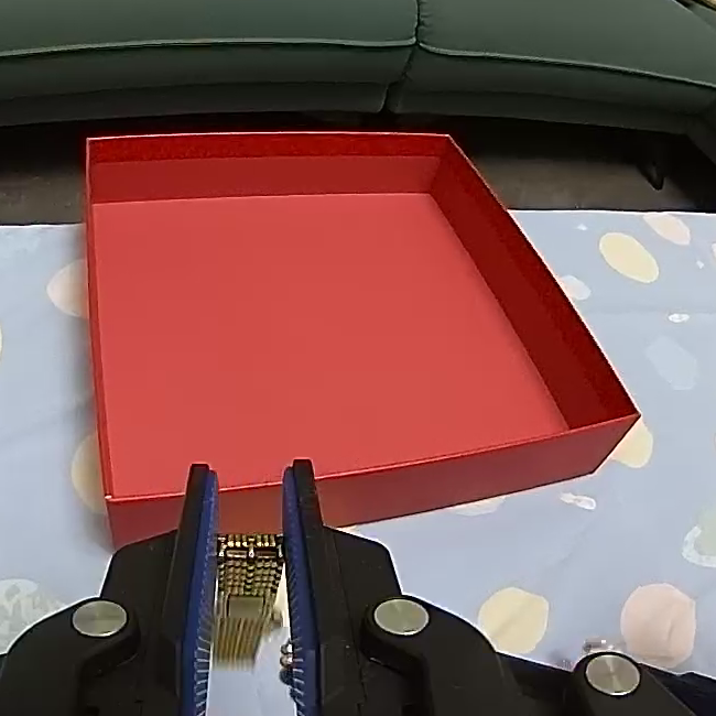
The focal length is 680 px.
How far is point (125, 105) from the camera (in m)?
0.877
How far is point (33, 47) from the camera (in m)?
0.770
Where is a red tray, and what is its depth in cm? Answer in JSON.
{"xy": [342, 301], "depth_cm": 38.2}
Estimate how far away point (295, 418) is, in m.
0.323
